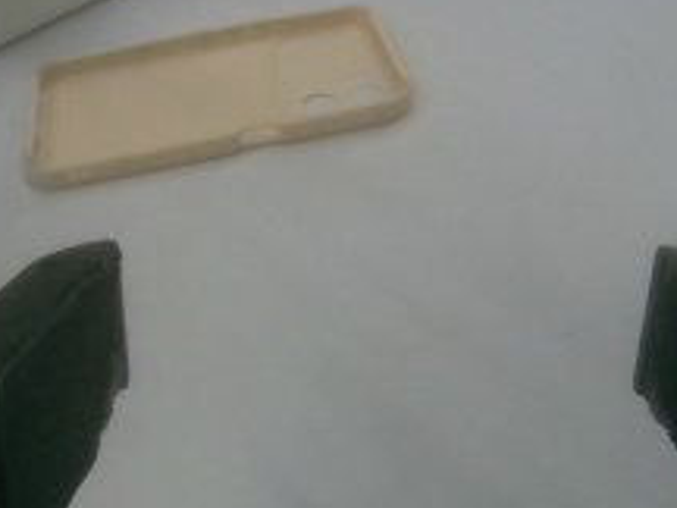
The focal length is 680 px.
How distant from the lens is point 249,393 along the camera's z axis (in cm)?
21.6

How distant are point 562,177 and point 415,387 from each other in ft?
0.362

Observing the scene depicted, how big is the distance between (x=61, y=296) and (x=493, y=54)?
28.2 cm

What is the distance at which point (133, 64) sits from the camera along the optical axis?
326 mm

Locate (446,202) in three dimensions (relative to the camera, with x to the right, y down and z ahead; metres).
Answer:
(0.041, -0.020, 0.264)

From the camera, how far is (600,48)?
0.321 meters

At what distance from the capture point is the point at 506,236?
25.2 cm

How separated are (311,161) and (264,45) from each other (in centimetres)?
8.6

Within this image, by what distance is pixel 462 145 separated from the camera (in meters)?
0.283

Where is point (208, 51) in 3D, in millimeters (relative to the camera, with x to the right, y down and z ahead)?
(-64, -99, 330)

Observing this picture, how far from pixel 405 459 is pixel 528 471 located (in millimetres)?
35

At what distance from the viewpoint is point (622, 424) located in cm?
20.5

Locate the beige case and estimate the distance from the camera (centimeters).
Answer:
[205,95], 30.9 centimeters

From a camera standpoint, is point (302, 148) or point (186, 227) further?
point (302, 148)

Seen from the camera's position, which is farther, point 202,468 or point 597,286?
point 597,286

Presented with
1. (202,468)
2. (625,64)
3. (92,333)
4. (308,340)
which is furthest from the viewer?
(625,64)

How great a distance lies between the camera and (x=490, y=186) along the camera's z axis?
26.8 cm

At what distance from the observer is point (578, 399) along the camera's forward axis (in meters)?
0.211
